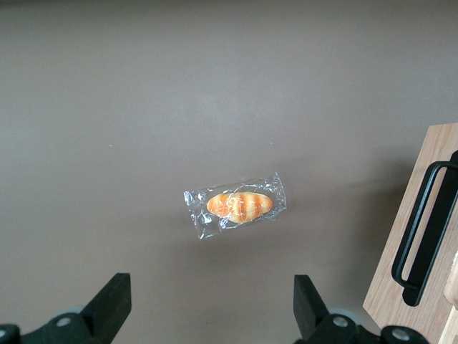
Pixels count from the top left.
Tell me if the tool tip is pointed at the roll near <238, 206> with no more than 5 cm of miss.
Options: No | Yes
No
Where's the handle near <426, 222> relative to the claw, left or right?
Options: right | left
right
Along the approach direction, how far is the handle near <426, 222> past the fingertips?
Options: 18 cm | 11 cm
18 cm
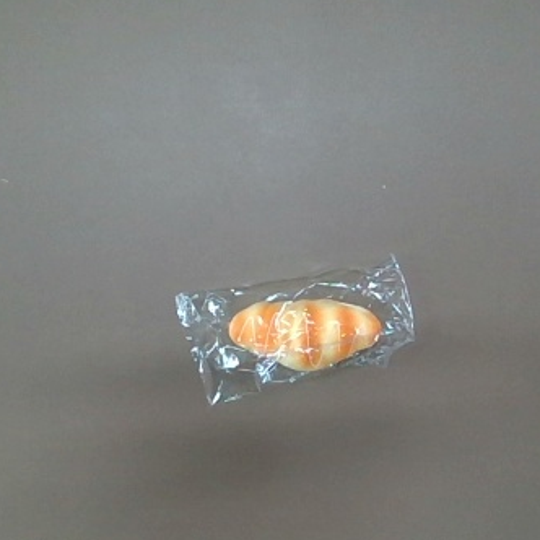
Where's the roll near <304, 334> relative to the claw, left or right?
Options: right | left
right
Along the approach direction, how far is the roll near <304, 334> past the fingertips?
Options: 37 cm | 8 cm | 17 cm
37 cm
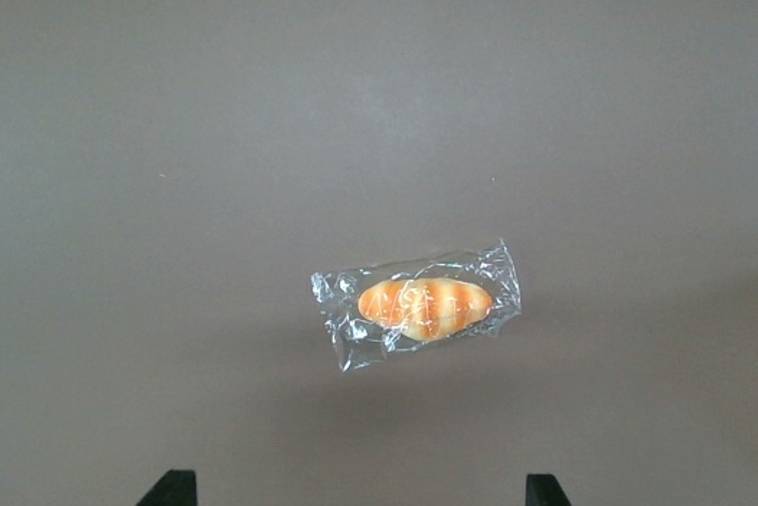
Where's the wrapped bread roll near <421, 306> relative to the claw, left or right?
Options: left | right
right
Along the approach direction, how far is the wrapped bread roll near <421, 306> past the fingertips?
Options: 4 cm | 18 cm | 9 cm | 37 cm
37 cm
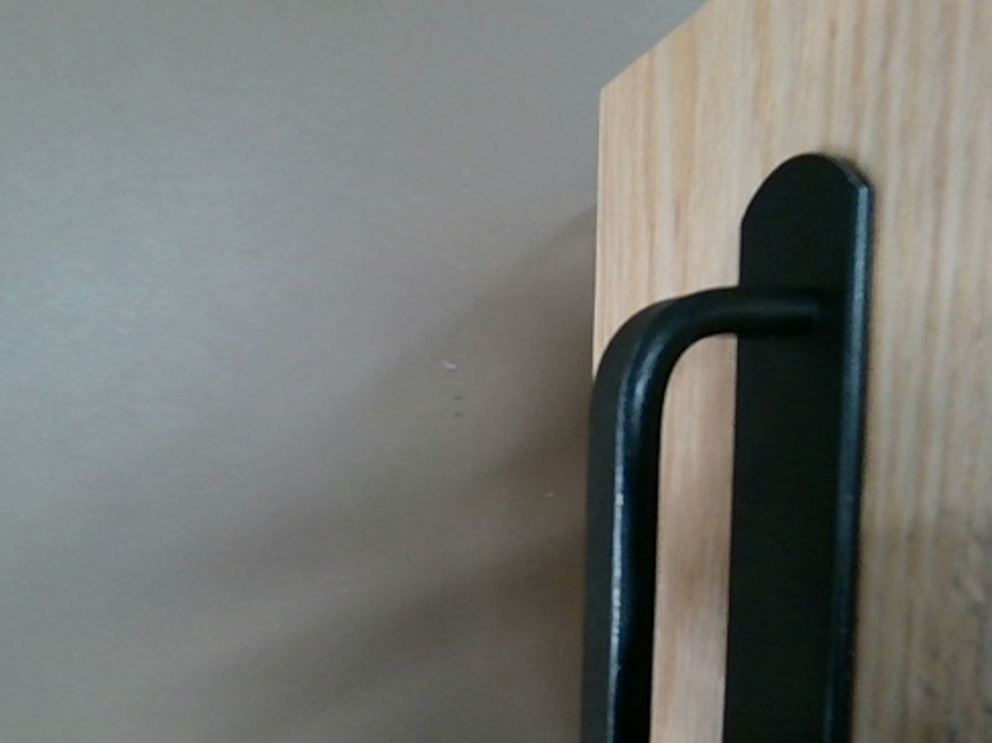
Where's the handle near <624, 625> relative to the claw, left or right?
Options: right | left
right
